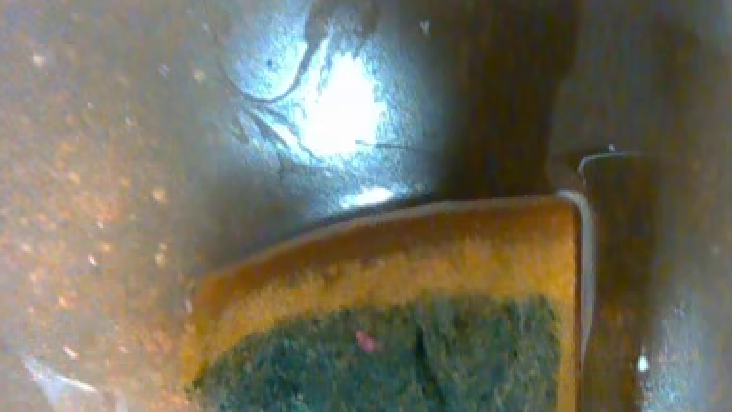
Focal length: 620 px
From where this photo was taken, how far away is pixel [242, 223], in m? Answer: About 0.096 m.
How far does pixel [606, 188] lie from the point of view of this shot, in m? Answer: It's 0.087 m away.
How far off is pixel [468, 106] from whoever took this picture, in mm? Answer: 86 mm.
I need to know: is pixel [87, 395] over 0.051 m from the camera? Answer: Yes
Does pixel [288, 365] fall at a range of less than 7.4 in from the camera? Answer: Yes
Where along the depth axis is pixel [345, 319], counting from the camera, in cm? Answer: 7.9 cm, roughly.
